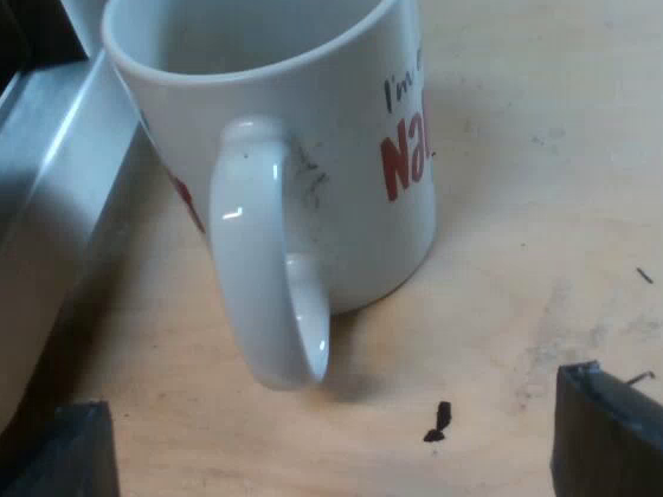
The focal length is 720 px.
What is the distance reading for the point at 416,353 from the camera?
0.221m

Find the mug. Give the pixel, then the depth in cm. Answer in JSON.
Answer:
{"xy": [332, 154], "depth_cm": 18.5}

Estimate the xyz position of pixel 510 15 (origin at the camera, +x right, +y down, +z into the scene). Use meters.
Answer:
(0.079, -0.103, 0.326)

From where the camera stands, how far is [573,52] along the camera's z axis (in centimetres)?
30.2

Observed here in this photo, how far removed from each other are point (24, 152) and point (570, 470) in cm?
19.6

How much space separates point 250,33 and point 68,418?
0.531ft

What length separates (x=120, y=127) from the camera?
0.880 ft

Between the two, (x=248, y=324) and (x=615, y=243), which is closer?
(x=248, y=324)

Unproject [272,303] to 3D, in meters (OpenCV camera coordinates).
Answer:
(-0.014, 0.013, 0.167)

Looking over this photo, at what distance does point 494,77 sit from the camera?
30.1cm

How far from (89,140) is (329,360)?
11.2 centimetres

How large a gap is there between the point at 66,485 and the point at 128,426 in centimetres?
13.5

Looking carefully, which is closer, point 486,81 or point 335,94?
point 335,94

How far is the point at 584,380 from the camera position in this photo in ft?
0.334

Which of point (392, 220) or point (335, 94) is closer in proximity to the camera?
point (335, 94)

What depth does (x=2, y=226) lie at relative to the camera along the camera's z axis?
21.5 centimetres

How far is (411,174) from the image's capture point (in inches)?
8.29

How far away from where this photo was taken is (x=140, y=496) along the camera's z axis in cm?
20.6
